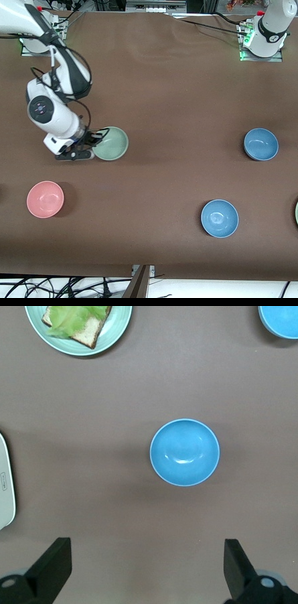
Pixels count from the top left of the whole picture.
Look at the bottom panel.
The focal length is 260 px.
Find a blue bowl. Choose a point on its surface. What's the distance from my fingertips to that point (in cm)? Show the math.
Where the fingertips would meet: pixel (149, 544), depth: about 16.4 cm
Blue bowl: pixel (185, 452), depth: about 55.2 cm
Forward = object depth - fingertip depth = 55.2 - 16.4 = 38.8 cm
Right of the fingertips: about 5.3 cm
Down from the fingertips: about -4.9 cm
Straight-line distance = sqrt(forward^2 + right^2 + down^2) = sqrt(38.8^2 + 5.3^2 + (-4.9)^2) = 39.5 cm
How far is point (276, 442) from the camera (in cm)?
55.1
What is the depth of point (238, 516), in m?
0.586
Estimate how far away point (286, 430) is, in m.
0.546
